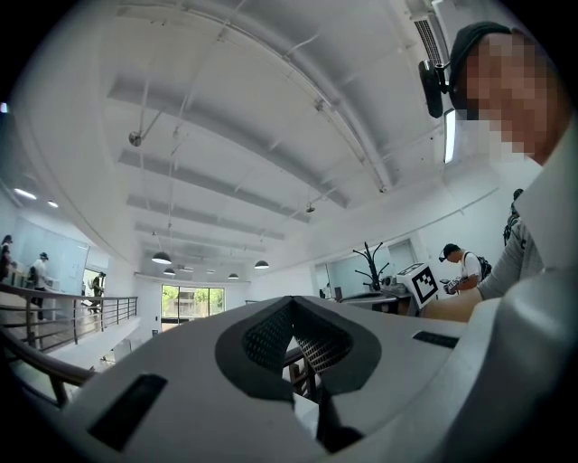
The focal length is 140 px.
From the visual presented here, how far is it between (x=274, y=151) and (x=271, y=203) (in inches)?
69.83

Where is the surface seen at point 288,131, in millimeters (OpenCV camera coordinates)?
(-35, -1614, 1942)

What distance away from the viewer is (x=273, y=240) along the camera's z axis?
5920mm

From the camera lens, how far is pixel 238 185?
10.075 feet

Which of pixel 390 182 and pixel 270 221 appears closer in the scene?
pixel 390 182

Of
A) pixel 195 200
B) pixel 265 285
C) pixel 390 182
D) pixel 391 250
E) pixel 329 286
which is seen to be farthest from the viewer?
pixel 265 285

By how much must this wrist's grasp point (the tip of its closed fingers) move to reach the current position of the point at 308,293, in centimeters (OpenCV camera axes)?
(64.6, 226.4, 466.4)

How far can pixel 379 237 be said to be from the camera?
11.087 ft

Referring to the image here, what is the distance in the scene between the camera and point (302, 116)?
1.716m

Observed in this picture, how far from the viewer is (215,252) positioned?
6.124 m

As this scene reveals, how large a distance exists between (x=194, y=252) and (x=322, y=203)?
20.200ft

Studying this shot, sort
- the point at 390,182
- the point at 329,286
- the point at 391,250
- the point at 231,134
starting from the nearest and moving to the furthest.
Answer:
1. the point at 231,134
2. the point at 390,182
3. the point at 391,250
4. the point at 329,286

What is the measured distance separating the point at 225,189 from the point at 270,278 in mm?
4663

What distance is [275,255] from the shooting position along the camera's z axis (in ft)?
20.330

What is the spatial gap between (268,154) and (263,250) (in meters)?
5.000

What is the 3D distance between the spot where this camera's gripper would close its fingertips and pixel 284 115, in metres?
2.381

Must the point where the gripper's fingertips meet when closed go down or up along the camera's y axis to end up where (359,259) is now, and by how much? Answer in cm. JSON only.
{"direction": "down", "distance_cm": 116.7}

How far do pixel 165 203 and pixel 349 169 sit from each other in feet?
16.084

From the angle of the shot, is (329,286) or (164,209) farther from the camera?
(329,286)

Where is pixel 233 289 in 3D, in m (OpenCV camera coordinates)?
(-3.045, 3.148, 6.652)

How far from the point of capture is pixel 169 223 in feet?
10.244

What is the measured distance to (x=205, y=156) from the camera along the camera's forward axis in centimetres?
221.9

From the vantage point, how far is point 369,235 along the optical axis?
3584 millimetres

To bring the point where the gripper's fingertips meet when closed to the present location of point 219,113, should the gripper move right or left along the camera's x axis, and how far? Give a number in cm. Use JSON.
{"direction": "left", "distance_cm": 106.0}

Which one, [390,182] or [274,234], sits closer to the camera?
[390,182]

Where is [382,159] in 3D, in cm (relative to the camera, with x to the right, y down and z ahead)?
(172.6, -134.1, 212.4)

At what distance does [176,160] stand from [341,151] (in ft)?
10.841
